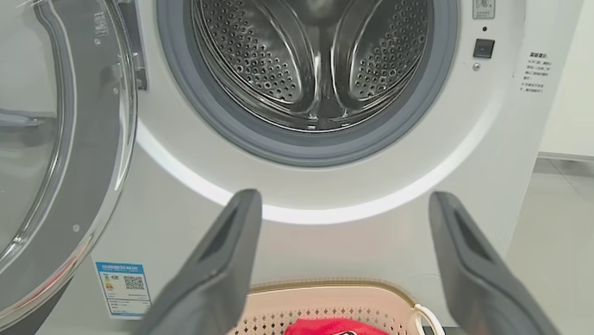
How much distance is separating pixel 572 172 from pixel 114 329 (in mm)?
1105

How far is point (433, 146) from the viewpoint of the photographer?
0.467m

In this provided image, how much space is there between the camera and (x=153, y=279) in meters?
0.579

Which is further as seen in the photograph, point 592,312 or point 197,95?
point 592,312

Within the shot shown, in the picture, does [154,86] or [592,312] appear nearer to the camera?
[154,86]

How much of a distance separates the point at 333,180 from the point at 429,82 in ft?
0.516

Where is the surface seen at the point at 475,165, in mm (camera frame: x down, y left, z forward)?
(-2, -205, 459)

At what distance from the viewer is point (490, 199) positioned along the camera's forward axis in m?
0.477

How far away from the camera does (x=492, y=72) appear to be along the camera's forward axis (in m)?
0.423

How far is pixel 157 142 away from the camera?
1.558ft

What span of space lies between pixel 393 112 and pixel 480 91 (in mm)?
97

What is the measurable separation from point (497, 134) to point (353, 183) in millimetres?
173

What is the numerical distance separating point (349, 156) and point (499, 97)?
0.582 ft

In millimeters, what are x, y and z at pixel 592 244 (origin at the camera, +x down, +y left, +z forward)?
(190, -718, 928)

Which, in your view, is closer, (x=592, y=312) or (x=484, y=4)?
(x=484, y=4)

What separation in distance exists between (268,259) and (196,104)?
0.691 ft

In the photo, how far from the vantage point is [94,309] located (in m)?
0.568

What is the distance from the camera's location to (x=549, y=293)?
0.751 m

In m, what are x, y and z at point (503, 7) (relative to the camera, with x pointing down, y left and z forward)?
(-0.160, -0.206, 0.391)

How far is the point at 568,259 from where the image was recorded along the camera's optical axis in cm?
86.1

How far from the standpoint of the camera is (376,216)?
49.9 centimetres
